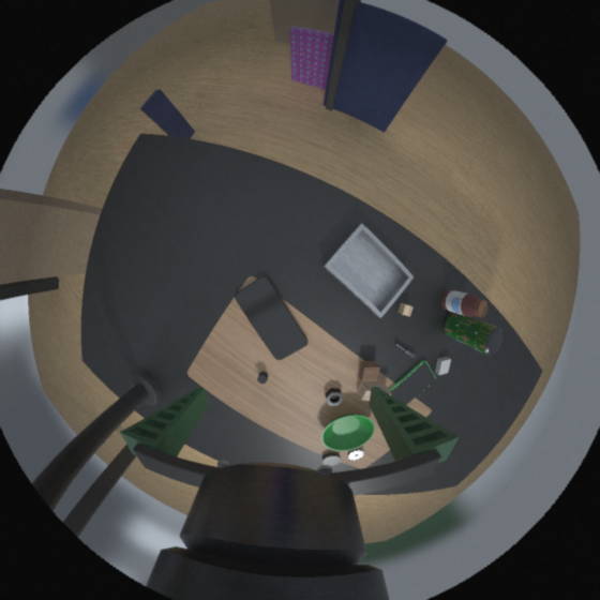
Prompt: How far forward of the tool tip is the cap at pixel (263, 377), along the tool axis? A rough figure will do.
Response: 9 in.

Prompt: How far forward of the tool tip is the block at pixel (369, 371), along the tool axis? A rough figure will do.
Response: 8 in.

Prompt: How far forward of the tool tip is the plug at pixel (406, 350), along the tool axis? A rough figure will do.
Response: 9 in.

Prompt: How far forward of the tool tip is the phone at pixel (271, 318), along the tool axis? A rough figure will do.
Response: 9 in.

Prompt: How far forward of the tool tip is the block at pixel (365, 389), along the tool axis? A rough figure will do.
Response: 8 in.

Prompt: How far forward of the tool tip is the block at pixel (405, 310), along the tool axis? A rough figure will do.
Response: 9 in.

